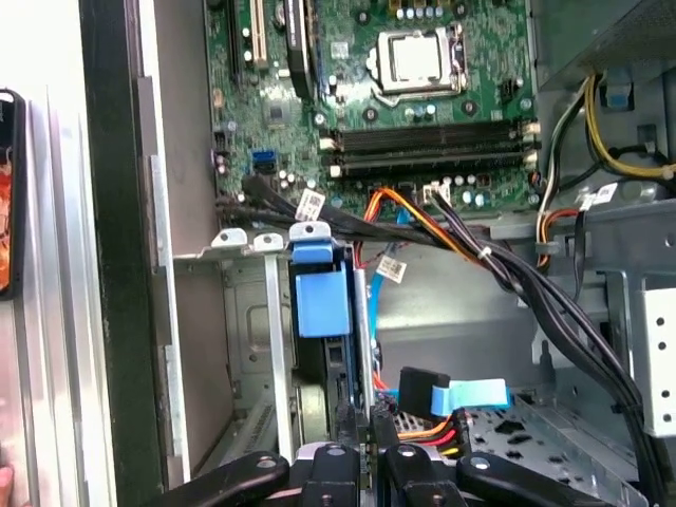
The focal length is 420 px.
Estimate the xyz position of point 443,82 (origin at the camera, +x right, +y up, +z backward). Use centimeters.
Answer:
(8.0, 13.3, -31.5)

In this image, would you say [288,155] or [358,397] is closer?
[358,397]

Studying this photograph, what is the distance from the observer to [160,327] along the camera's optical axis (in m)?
0.167

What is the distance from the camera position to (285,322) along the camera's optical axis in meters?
0.188

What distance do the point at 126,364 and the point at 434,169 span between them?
0.803 feet

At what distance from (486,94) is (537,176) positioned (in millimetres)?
75

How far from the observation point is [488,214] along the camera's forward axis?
0.326m

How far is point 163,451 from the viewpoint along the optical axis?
16.4 centimetres

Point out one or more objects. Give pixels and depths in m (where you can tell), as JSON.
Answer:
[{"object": "flat blue data cable", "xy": [375, 304]}, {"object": "disk", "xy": [329, 371], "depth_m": 0.183}]

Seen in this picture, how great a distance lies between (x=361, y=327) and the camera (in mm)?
189

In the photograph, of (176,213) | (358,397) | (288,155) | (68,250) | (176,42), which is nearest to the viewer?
(358,397)

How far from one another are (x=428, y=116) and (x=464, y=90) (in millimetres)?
34

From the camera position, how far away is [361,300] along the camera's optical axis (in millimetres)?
189

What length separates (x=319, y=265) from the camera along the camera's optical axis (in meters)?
0.181

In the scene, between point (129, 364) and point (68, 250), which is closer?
point (129, 364)

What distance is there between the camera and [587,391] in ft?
0.927

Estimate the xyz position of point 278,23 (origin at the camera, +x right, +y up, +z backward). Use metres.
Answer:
(-0.046, 0.179, -0.316)

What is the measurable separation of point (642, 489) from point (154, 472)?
218 mm
